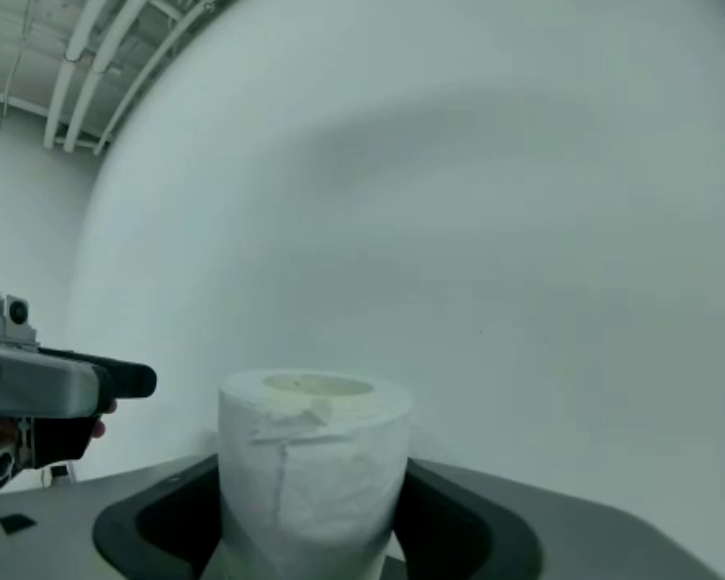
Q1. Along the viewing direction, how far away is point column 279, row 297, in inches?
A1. 6.8 in.

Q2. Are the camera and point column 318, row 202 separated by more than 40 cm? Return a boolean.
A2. False

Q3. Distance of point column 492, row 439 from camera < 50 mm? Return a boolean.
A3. False

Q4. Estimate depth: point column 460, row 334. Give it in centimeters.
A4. 12.5 cm.

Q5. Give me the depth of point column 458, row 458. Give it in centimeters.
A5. 10.7 cm.

